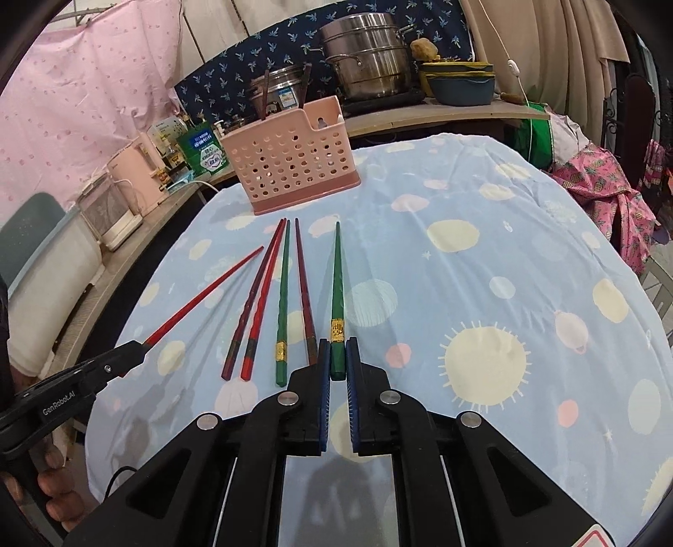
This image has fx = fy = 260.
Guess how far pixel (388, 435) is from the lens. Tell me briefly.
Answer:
Measured from the camera, pixel (388, 435) is 6.3 cm away.
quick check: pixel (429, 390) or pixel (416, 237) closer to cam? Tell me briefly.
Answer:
Between pixel (429, 390) and pixel (416, 237), the one more in the foreground is pixel (429, 390).
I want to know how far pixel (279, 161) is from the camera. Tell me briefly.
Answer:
Seen from the camera, pixel (279, 161) lies at a depth of 35.6 cm.
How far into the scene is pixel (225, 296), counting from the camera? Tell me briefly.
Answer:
Pixel (225, 296) is at a depth of 28.6 cm.
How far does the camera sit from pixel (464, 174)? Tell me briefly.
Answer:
In camera coordinates, pixel (464, 174) has a depth of 33.3 cm.
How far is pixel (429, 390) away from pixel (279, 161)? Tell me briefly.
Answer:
The straight-line distance between pixel (429, 390) and pixel (279, 161) is 35.5 cm.
